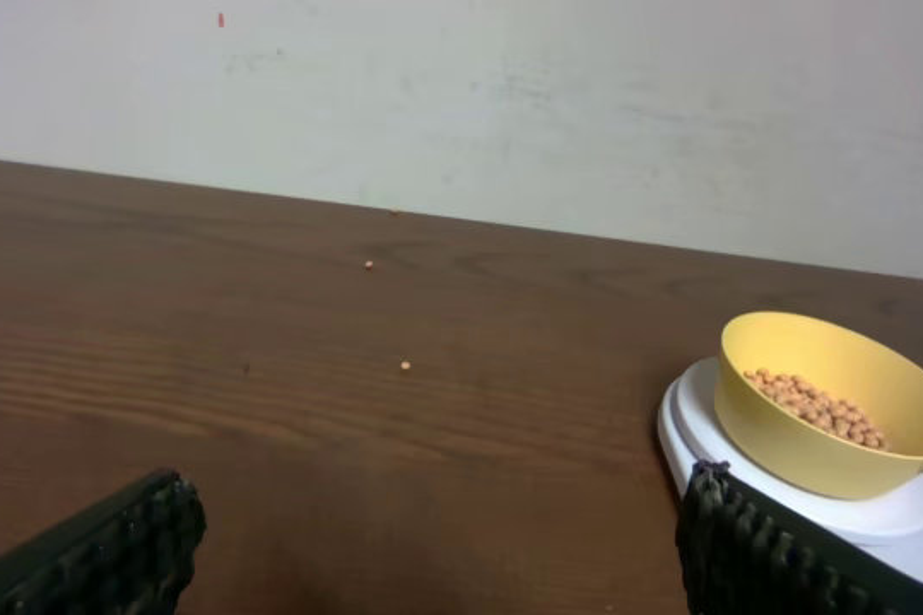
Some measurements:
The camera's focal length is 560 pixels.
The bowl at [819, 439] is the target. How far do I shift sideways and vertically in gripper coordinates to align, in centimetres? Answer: 17.4 to the right and 9.5 down
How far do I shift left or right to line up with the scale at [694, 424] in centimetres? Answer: 14.4 to the right
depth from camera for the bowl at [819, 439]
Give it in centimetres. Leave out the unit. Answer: 25.5
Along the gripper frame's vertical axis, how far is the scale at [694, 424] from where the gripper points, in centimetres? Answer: 12.9 down
